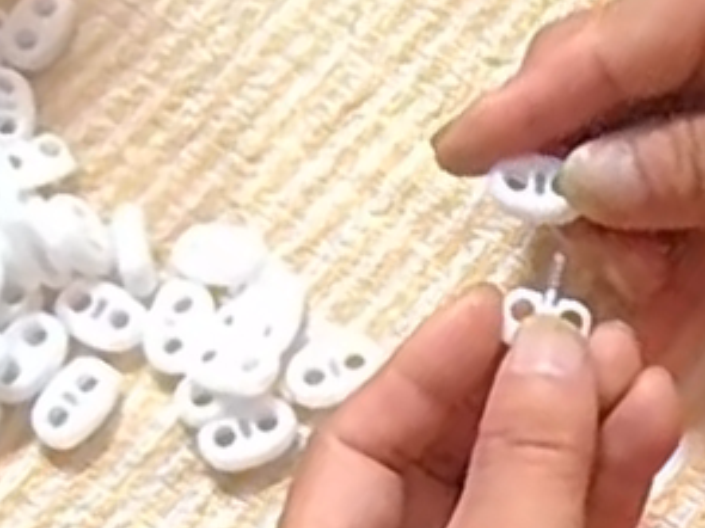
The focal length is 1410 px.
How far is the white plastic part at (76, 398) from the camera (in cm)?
32.6
